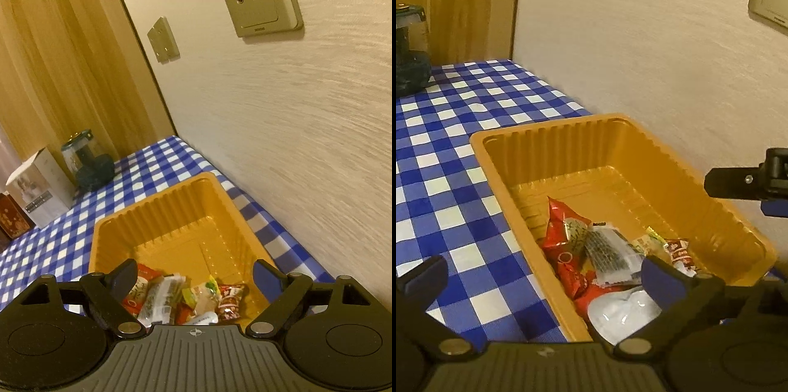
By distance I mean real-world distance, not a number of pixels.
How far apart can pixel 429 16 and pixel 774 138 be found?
0.635 meters

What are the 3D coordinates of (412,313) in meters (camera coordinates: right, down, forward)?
(-0.046, 0.032, 0.066)

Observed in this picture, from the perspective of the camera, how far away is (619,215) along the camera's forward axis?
0.350 metres

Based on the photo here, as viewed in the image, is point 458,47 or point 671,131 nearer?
point 671,131

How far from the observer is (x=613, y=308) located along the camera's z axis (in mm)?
216

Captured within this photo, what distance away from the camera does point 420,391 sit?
4.2 centimetres

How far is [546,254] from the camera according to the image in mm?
254

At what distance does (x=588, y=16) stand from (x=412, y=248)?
439 millimetres

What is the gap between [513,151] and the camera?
327mm

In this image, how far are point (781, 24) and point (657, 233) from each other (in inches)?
10.64

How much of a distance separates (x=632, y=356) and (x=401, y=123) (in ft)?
1.554

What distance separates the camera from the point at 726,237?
29.5cm

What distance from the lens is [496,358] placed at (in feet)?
0.182

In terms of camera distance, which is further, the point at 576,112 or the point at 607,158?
the point at 576,112

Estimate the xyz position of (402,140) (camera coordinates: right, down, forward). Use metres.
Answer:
(-0.265, -0.078, 0.370)

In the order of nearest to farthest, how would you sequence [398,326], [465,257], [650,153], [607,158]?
[398,326] → [465,257] → [650,153] → [607,158]

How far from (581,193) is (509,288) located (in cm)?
14.9

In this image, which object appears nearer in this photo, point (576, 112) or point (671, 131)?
point (671, 131)

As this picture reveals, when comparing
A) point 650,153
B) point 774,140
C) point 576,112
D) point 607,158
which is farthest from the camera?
point 576,112

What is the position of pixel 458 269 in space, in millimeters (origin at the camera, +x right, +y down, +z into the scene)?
(-118, 67, 252)

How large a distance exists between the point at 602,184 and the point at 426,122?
0.283 m

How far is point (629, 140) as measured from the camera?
0.388m

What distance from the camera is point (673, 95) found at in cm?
39.1
